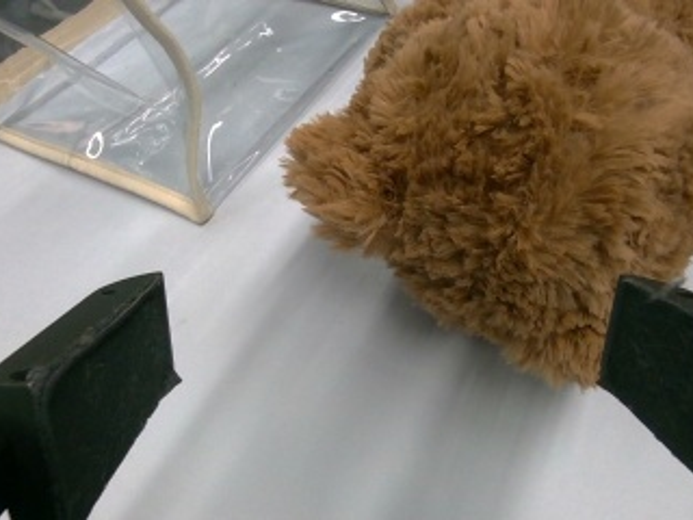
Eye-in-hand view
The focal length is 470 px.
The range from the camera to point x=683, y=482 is 18.1 centimetres.
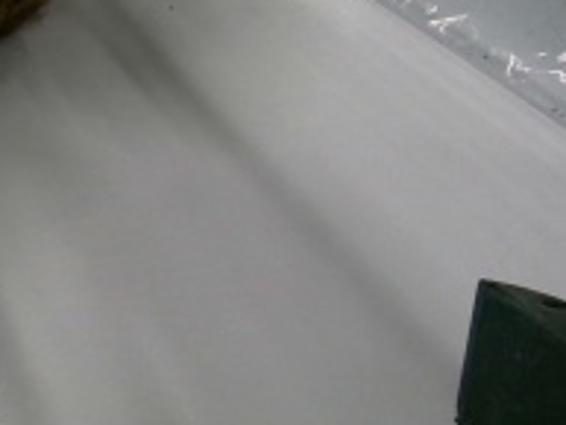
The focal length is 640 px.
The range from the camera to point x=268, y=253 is 19.4 centimetres.
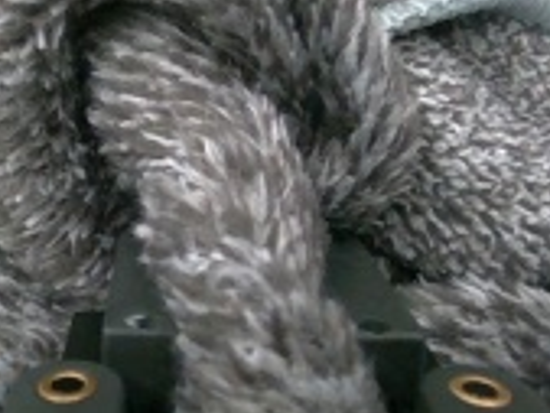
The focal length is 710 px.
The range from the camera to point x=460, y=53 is 12.8 centimetres.
